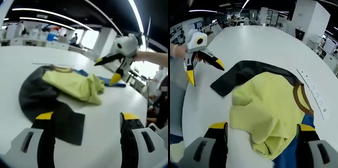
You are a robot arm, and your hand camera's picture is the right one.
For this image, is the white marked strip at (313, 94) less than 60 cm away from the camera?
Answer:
yes
